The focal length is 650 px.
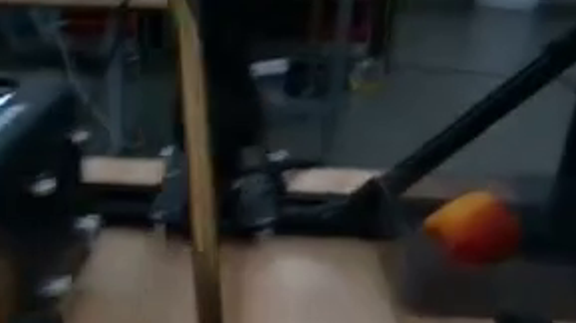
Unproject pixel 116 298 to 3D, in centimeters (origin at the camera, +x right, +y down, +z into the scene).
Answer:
(-14.9, 11.8, 54.0)

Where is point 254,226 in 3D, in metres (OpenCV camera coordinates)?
(-0.035, 0.066, 0.652)

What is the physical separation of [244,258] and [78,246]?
0.519 feet

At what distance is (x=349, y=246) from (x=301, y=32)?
277.3 centimetres

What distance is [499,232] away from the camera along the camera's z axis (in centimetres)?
58.0

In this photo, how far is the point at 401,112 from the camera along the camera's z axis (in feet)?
11.574

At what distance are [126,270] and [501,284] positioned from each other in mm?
329

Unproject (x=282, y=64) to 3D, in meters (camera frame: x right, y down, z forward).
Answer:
(-0.036, -0.452, 3.146)

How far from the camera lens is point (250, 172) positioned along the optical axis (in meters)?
0.672

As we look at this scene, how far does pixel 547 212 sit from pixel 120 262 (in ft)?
1.392

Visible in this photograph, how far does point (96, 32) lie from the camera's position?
11.143 feet

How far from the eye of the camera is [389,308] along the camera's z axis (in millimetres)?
562

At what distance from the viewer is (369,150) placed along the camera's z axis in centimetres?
299.2

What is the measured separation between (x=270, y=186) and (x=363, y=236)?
0.365 ft

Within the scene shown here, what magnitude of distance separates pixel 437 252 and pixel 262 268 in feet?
0.537

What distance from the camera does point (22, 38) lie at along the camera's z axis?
347.2 centimetres

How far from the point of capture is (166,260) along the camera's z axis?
0.607 meters

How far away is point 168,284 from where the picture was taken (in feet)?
1.869
